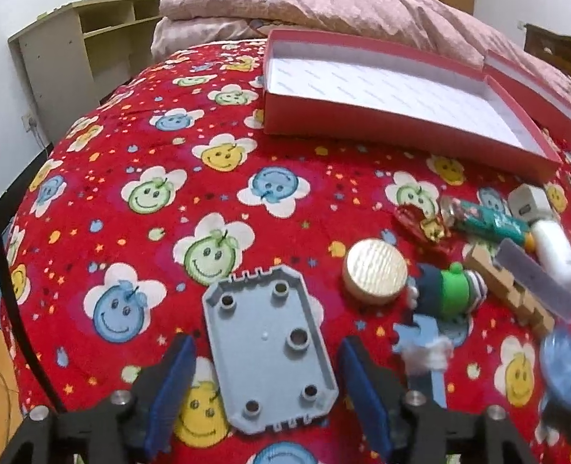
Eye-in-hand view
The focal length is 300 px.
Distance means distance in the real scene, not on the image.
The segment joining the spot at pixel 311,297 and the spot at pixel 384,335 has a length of 3.8 centimeters.
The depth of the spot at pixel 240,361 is 10.9 centimeters.
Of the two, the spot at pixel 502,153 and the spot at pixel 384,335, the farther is the spot at pixel 502,153.
